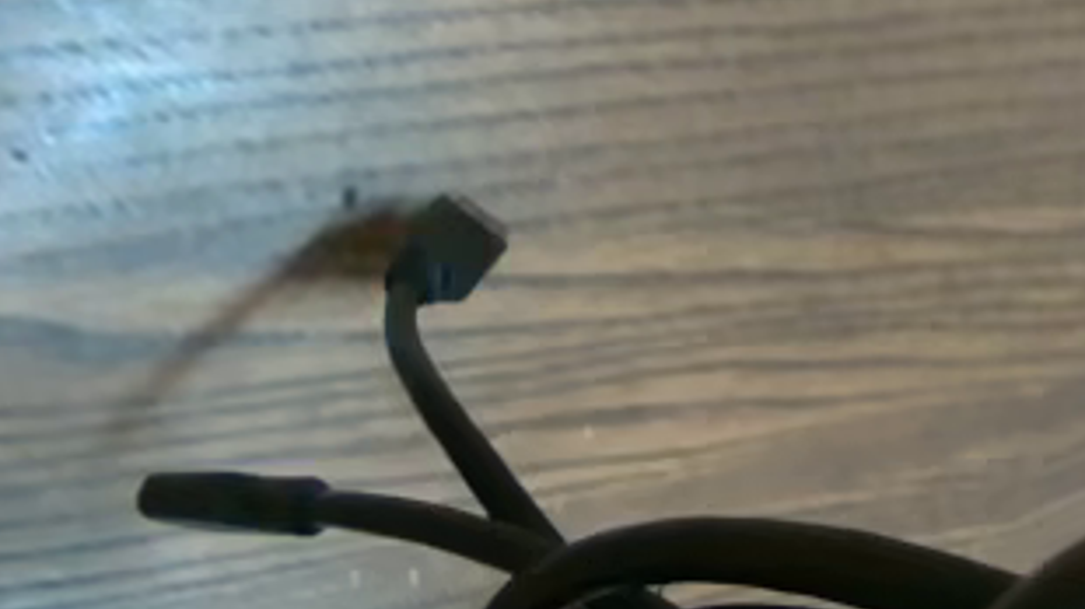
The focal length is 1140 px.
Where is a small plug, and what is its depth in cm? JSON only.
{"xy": [460, 239], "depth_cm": 22.7}
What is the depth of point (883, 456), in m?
0.303
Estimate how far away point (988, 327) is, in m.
0.319
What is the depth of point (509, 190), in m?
0.235
